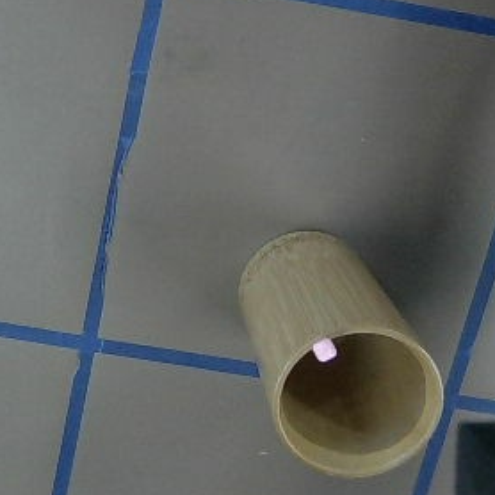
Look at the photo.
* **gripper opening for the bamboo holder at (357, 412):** 3.0 in
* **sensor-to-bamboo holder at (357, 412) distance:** 17.5 in
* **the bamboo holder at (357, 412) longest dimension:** 5.6 in
